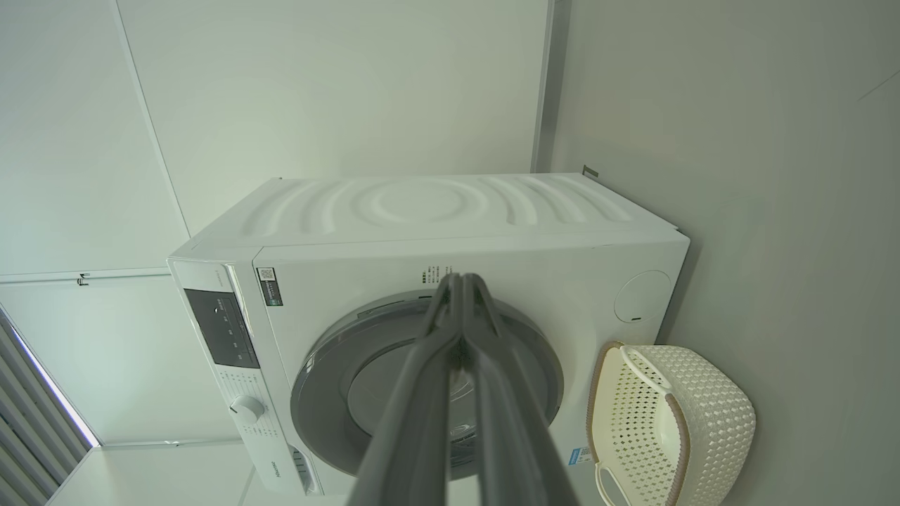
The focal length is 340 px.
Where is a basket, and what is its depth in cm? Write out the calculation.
Location: (661, 424)
Edges: (587, 424), (754, 424)
Span in the image = 754 − 587 = 167 px
Real span ≈ 29.1 cm
Distance = focal length × real span ÷ span in the image = 340 × 29.1 ÷ 167 = 59.2 cm
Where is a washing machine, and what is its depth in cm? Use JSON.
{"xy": [307, 275], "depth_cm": 50.2}
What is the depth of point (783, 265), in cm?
42.8
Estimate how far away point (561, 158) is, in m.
1.040
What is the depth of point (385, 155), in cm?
109.0
